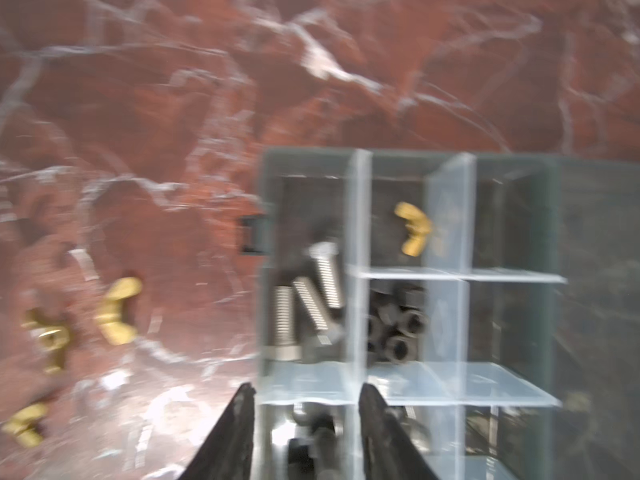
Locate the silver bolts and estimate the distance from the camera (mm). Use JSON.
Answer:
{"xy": [316, 308], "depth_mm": 205}

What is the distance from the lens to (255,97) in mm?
218

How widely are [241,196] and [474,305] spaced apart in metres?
0.210

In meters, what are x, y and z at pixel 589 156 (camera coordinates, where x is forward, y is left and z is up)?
(0.240, -0.226, 0.066)

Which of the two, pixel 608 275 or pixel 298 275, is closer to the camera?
pixel 298 275

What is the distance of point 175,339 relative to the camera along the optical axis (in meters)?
0.214

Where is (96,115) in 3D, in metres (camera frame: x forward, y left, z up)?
(0.208, 0.181, 0.093)

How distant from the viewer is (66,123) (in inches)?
8.13

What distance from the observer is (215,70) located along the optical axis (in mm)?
215

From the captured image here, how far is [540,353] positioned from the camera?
19.1cm

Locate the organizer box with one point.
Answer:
[312,163]

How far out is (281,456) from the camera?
0.719ft

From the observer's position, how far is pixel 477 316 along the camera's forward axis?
23.1cm

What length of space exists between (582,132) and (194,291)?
0.346 meters

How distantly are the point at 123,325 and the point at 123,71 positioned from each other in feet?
0.626

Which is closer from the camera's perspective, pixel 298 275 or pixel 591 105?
pixel 298 275

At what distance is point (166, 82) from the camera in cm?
21.3

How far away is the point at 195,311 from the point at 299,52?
8.45 inches
